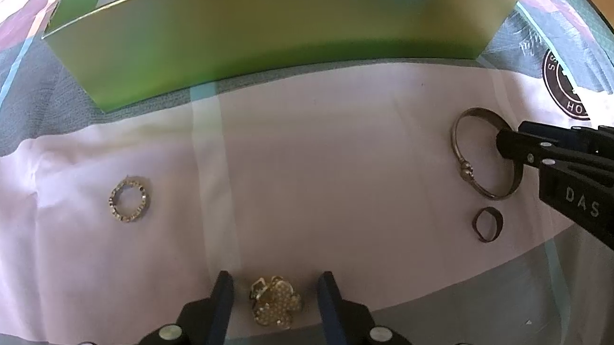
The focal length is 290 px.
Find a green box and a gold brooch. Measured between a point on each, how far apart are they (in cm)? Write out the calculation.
Green box: at (274, 24), depth ~ 12.2 cm
Gold brooch: at (276, 301), depth ~ 12.0 cm
Gap across the image ~ 13.0 cm
Depth gap = 12.2 - 12.0 = 0.2 cm
Straight-line distance = sqrt(gap across the image**2 + depth gap**2) = sqrt(13.0**2 + 0.2**2) = 13.0 cm
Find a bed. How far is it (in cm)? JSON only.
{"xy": [321, 151], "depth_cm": 14.2}
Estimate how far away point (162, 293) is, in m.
0.123
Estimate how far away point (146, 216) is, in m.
0.133
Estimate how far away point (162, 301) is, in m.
0.122
